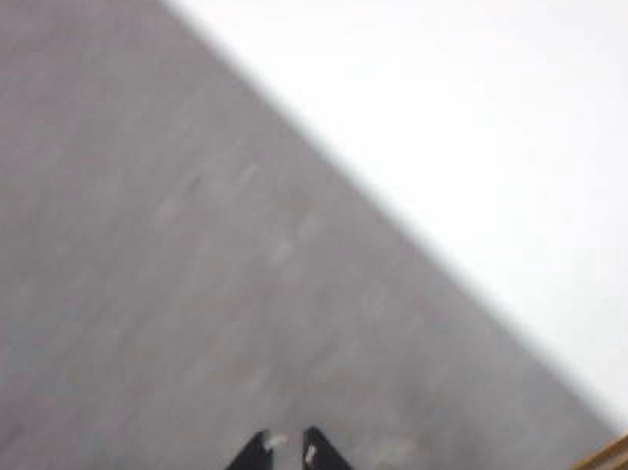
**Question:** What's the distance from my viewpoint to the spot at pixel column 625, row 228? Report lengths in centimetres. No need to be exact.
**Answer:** I'd estimate 75 cm.

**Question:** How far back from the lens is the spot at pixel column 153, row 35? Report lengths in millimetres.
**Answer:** I'd estimate 598 mm.

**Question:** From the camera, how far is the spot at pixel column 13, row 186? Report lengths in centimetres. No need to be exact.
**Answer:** Approximately 33 cm.

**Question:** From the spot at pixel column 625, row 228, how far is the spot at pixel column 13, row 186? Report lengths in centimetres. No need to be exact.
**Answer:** I'd say 63 cm.

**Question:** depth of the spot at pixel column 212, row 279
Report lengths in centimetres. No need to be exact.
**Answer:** Estimated at 40 cm.

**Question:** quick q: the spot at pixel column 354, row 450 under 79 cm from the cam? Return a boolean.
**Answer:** True

